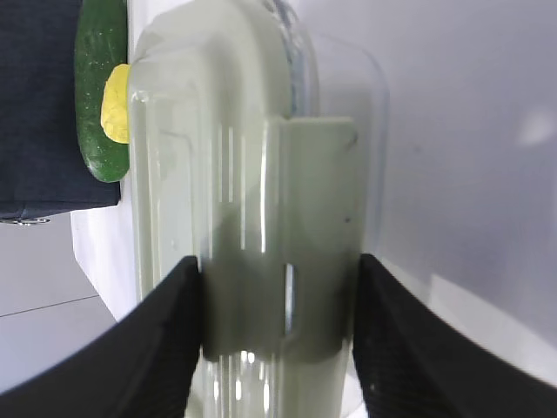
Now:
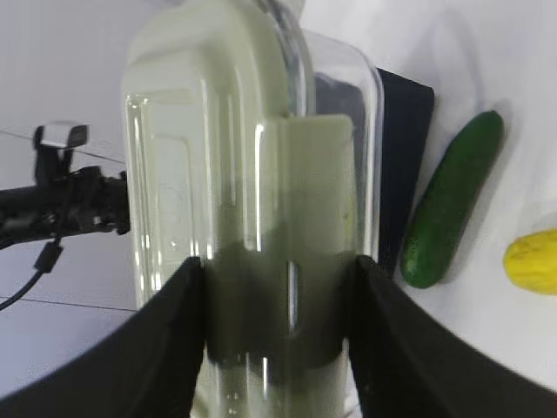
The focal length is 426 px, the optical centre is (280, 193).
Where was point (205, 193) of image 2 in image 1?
moved
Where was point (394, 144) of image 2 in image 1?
[43, 45]
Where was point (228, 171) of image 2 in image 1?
moved
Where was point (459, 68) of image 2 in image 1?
out of view
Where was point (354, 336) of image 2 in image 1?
on the gripper
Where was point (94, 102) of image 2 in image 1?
out of view
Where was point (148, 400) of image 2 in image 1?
on the gripper
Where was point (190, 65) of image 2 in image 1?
moved
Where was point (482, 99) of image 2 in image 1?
out of view
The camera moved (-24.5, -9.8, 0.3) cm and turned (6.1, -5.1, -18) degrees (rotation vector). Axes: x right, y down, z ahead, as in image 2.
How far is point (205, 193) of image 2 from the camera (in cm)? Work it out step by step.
In image 1: it moved, so can't triangulate
Depth ≈ 10.3 cm
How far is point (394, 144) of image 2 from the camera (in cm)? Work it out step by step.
In image 1: (43, 45)
Lens distortion: small
Corrected for the turn = (43, 45) rotated by (-6.1, 5.1, 18) degrees = (143, 43)
Parallax in x = 143 - 394 = -251 px
Pixels from centre = 143 - 280 = -137 px
Depth = (focal length * move right - pixels from centre * move ahead) / parallax = (426 * (-24.5) - (-137) * 0.3) / (-251) = (-10437 - (-41.1)) / (-251) = -10395.9 / (-251) = 41.4 cm
